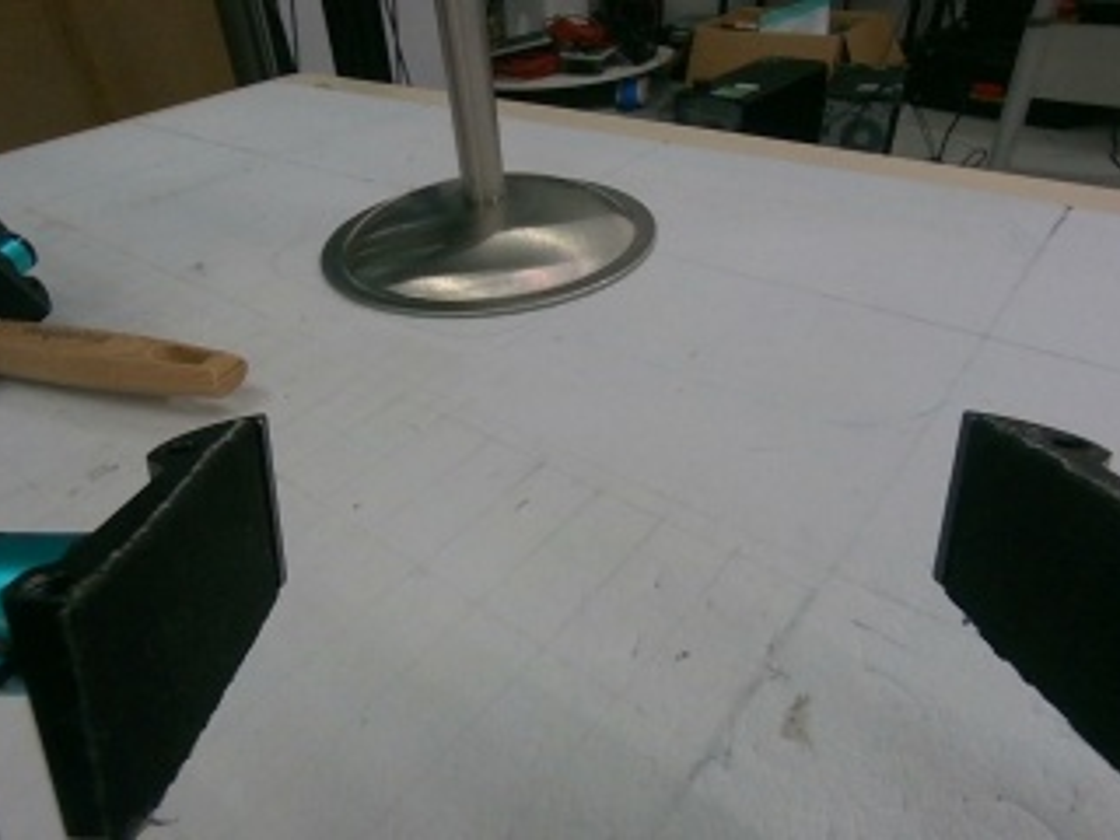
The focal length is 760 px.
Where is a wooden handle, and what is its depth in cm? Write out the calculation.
Pixel: (78, 358)
Edges: (98, 390), (105, 334)
Size in the image = √((105 - 98)² + (390 - 334)²) = 56 px
Physical size ≈ 1.9 cm
Distance from the camera = focal length × physical size / size in the image = 760 × 1.9 / 56 = 25.8 cm
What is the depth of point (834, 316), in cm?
26.7
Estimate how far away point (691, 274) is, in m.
0.300
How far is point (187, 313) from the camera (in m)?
0.307
